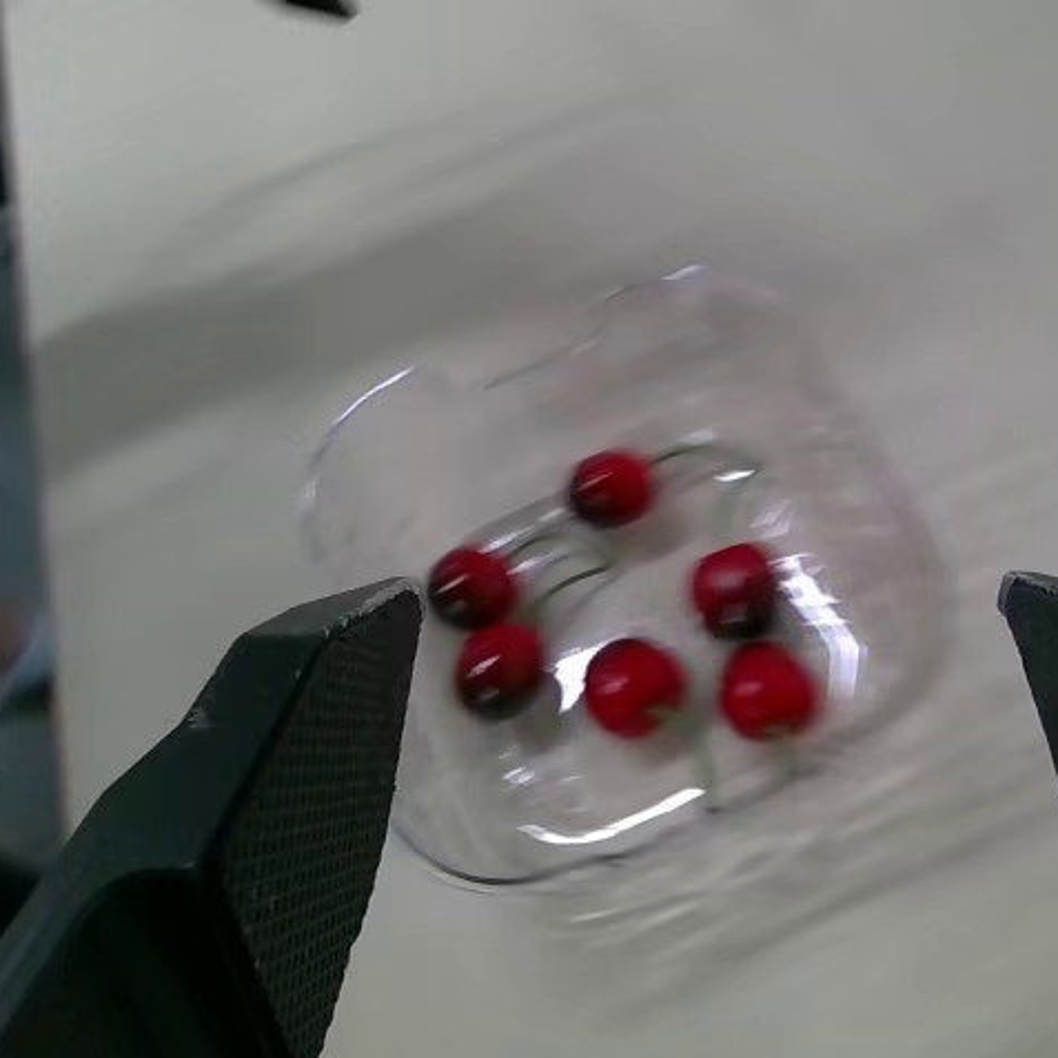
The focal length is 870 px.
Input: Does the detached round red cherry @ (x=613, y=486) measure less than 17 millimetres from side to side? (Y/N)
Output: N
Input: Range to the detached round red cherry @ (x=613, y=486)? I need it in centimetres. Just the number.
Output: 29.4
